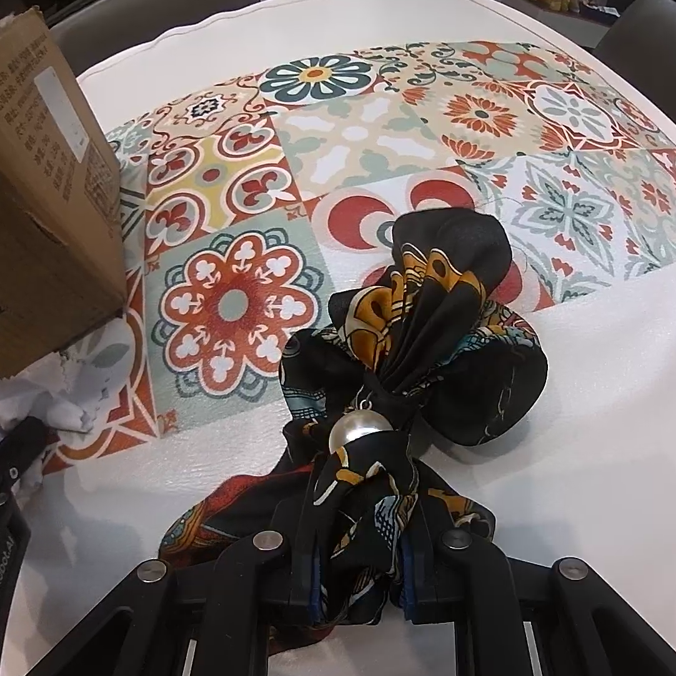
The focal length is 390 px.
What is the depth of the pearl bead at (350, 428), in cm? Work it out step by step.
Physical size: about 1.4 cm
Edges: (329, 437), (382, 416)
Apparent size = sqrt((382 - 329)^2 + (437 - 416)^2) = 57 px
Distance from the camera = focal length * physical size / apparent size = 390 * 1.4 / 57 = 9.6 cm
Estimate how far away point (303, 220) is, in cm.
18.3
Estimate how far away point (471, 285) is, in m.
0.101
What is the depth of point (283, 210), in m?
0.187
